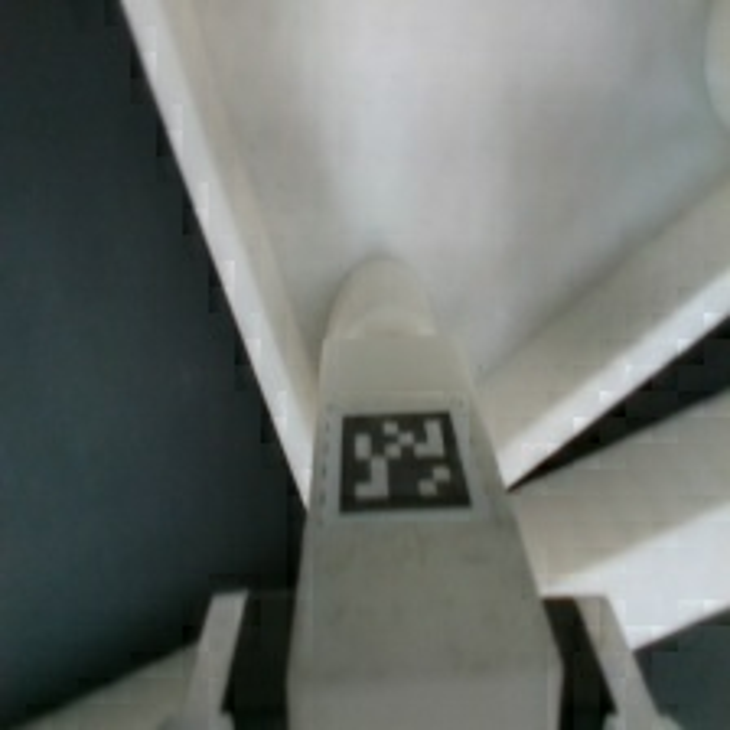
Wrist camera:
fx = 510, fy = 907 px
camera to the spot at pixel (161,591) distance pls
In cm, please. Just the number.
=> 17.0
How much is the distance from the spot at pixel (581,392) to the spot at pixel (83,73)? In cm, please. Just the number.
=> 13.7
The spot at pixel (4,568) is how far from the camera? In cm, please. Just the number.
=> 16.6
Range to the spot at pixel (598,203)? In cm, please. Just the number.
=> 14.8
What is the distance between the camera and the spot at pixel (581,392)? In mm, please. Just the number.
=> 132
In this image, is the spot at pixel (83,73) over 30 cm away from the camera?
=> Nope.
